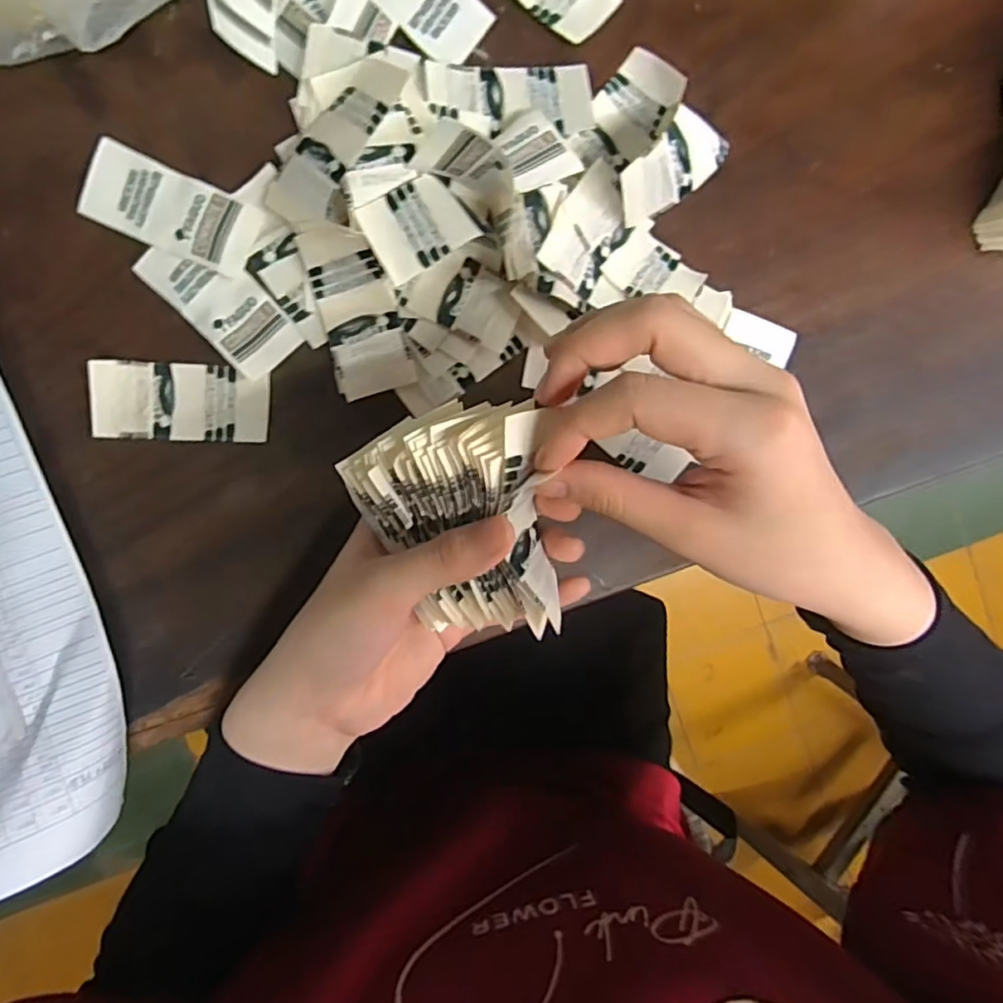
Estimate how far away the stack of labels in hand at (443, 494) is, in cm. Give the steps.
Edge pixels: (456, 399), (458, 628)
Physical span ≈ 9.0 cm
Span in pixels = √((458 − 456)² + (628 − 399)²) = 229 px
Focal length ≈ 630 px
Distance = focal length × physical span / span in pixels = 630 × 9.0 / 229 = 24.8 cm
